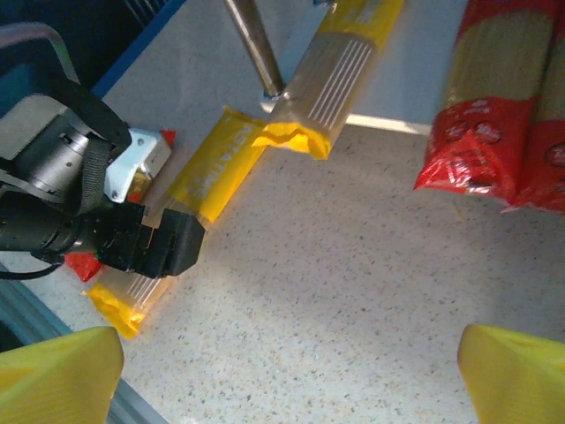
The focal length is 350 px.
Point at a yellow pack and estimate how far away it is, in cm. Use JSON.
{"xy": [311, 112], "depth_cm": 33.0}
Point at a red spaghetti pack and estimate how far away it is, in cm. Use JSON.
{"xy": [479, 130], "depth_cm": 26.1}
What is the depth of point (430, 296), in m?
0.320
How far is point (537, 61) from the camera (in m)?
0.291
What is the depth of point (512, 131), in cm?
26.1
